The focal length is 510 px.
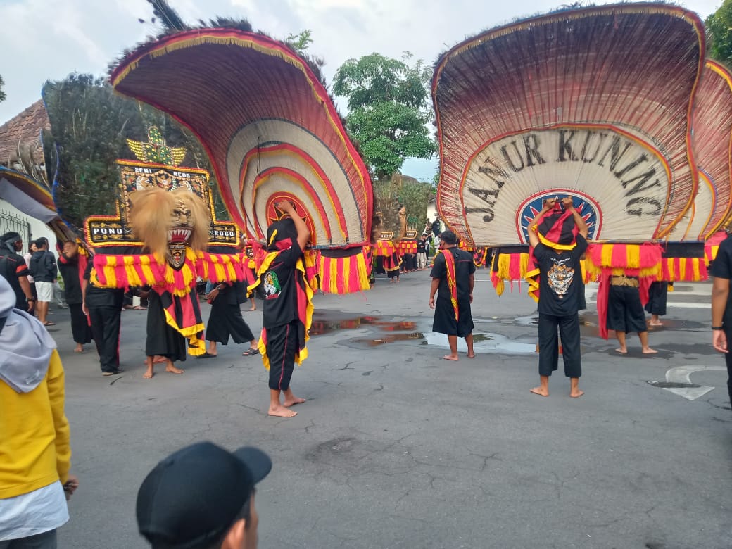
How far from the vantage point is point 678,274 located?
6168 millimetres

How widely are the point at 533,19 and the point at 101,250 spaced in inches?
183

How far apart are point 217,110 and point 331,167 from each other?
49.4 inches

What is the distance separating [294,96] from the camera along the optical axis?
12.6 feet

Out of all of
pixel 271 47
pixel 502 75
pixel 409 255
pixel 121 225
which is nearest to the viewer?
pixel 271 47

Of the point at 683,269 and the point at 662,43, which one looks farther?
the point at 683,269

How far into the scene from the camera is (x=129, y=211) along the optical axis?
5.48 m

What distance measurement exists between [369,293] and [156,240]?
925 cm

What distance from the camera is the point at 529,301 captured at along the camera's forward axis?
11.4 metres

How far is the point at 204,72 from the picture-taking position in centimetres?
400

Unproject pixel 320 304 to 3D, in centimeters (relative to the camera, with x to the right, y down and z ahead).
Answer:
(-106, 70, 1188)

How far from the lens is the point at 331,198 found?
4074 millimetres

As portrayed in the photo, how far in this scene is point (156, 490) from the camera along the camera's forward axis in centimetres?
102

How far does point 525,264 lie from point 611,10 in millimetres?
2362

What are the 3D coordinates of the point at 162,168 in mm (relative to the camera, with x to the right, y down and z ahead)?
(-2276, -1187, 5723)

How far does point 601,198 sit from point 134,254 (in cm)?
478

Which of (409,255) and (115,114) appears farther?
(409,255)

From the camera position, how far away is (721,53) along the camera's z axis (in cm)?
1436

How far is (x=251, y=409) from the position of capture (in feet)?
14.8

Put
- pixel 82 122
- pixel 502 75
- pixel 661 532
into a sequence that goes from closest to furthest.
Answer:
pixel 661 532 < pixel 502 75 < pixel 82 122

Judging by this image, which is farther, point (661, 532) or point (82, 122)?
point (82, 122)

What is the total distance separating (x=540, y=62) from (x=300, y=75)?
2068 mm

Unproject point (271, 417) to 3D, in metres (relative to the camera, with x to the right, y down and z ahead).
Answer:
(-0.80, 1.20, 4.29)
